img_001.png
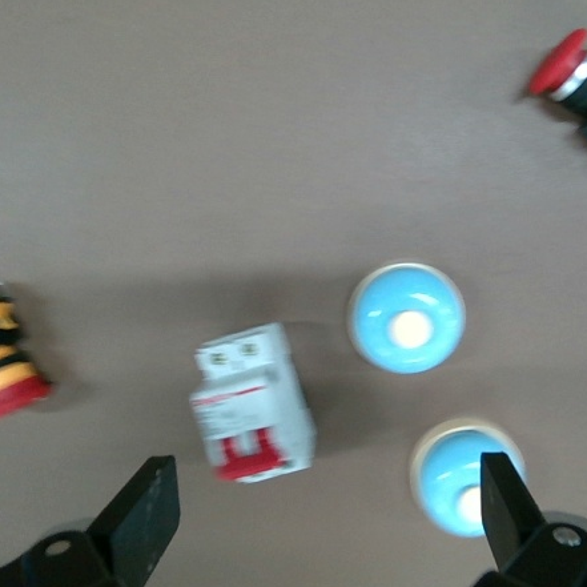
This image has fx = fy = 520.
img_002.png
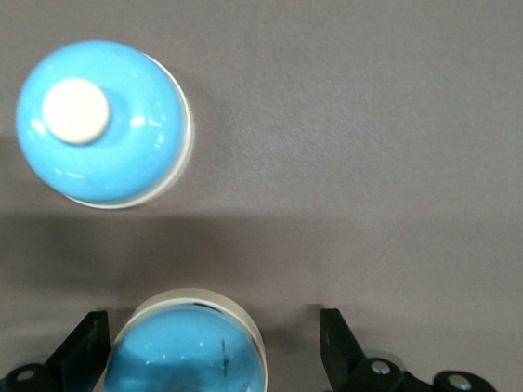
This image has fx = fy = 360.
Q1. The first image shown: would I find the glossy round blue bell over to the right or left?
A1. Right

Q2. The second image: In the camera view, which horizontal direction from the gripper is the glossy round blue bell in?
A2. Left

